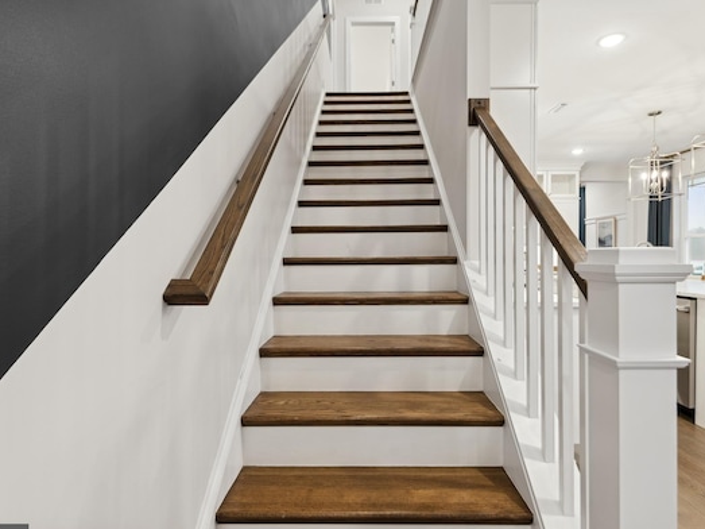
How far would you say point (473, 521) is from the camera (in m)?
1.26

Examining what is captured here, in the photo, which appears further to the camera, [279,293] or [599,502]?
[279,293]

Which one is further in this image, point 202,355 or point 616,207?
point 616,207

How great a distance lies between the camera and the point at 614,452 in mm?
911

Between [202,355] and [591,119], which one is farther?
[591,119]

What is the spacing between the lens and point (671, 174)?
7.69 meters

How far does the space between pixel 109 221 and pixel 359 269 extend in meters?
1.50

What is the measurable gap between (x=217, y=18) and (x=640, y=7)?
10.3ft

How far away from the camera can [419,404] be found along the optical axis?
5.28 ft

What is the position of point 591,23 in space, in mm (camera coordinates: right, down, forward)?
(1822, -1836, 3292)

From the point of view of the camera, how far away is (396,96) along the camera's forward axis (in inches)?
201

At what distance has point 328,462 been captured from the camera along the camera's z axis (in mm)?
1532

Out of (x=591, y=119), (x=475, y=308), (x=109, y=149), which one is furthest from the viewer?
(x=591, y=119)

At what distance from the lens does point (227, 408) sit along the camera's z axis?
1.45 meters

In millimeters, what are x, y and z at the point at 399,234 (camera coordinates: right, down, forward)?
(268, -171, 2466)

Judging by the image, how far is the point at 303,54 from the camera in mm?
3324

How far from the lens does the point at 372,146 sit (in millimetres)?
3452

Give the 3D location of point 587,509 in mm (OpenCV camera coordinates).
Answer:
(582, 607, 1064)

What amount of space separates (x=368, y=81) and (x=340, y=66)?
1937mm

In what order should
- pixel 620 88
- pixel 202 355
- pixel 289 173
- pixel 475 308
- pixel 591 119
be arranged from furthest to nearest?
pixel 591 119, pixel 620 88, pixel 289 173, pixel 475 308, pixel 202 355

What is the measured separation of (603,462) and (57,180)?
119 centimetres

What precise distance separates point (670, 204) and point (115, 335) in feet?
29.8

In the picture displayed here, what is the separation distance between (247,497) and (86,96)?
1170 millimetres
